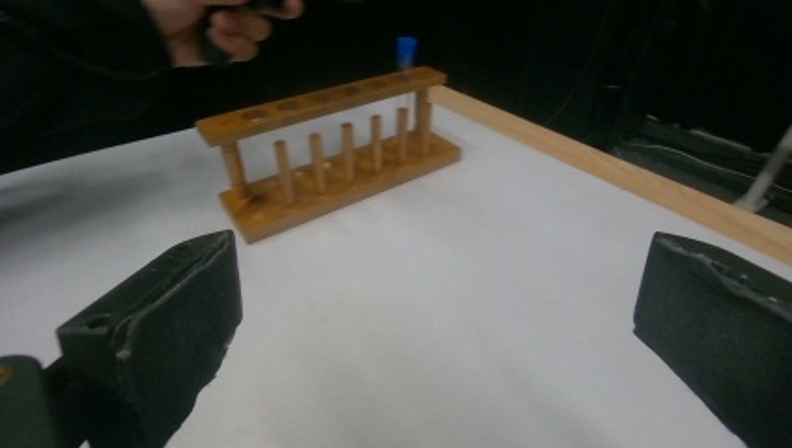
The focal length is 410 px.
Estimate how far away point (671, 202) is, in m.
0.419
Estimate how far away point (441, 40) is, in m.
1.523
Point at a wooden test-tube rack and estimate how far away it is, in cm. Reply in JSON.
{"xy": [271, 204], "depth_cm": 35.3}
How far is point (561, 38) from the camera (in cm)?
135.1
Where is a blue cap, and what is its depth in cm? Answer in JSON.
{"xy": [406, 42], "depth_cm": 37.7}
